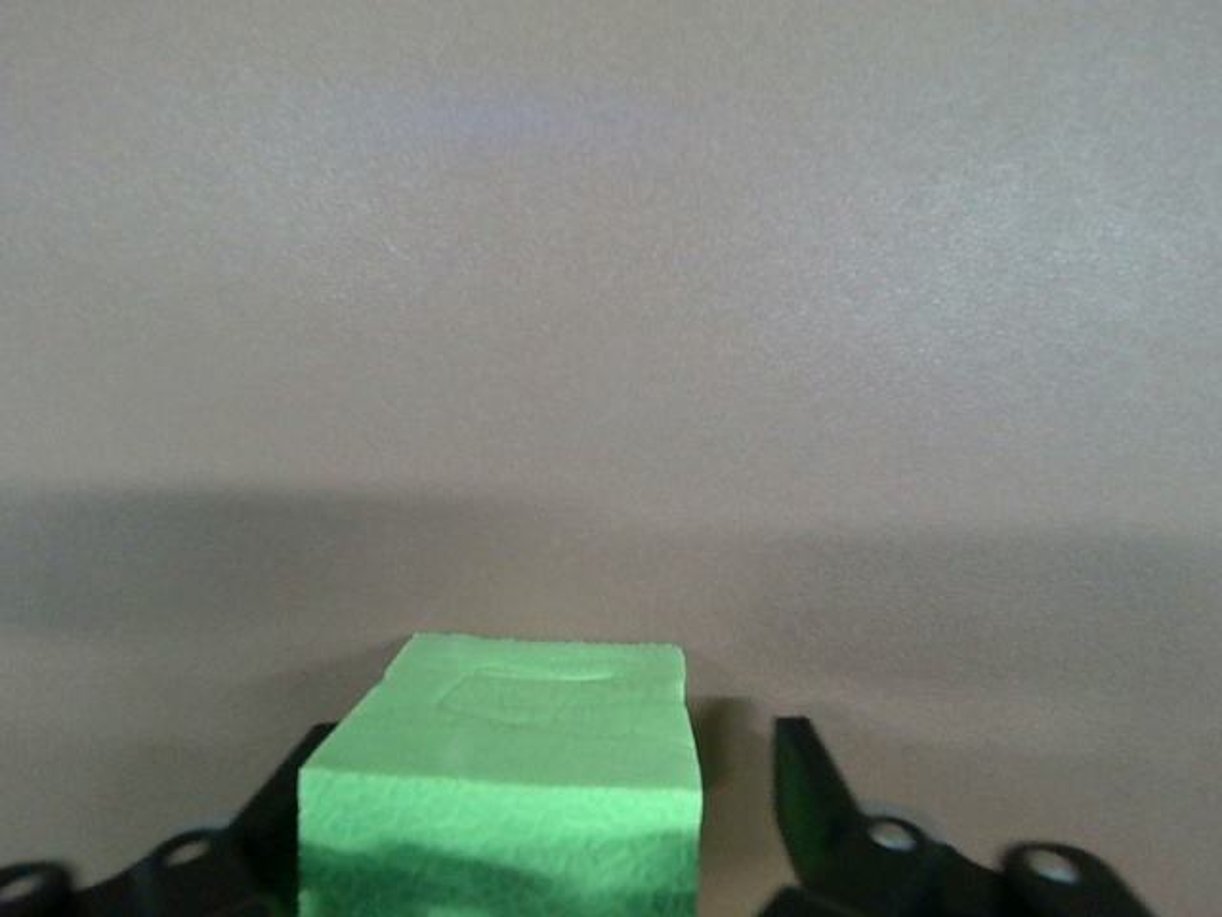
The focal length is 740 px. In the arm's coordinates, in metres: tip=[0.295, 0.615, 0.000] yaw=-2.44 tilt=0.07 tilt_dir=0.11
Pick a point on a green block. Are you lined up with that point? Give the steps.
Green block: at (516, 778)
Going straight down, the gripper lands at: (566, 730)
Offset right in the image ≈ 0.000 m
Offset up in the image ≈ 0.018 m (measured in the arm's xy plane; from this camera angle, the point appears below the landing spot)
Image right, in the arm's axes = (cos(yaw), sin(yaw)) = (cos(-2.44), sin(-2.44)) = (-0.764, -0.645)
Image up, in the arm's axes = (-sin(yaw), cos(yaw)) = (0.645, -0.764)
Move = offset right × image right + offset up × image up = 0.000 × (-0.764, -0.645) + 0.018 × (0.645, -0.764) = (0.012, -0.014) m
Goal = tip + move = (0.295, 0.615) + (0.012, -0.014) = (0.307, 0.601) m
Length of the move = √(0.012² + (-0.014)²) = 0.018 m
Lined up (within 0.02 m)? 0.018 < 0.02, so yes
